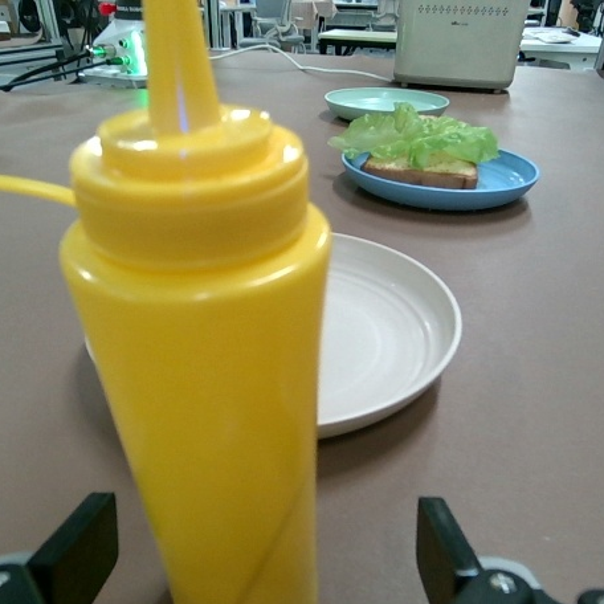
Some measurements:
Does the yellow squeeze bottle located at (194, 251) lie closer than 8.7 centimetres to the tips of the claw? Answer: No
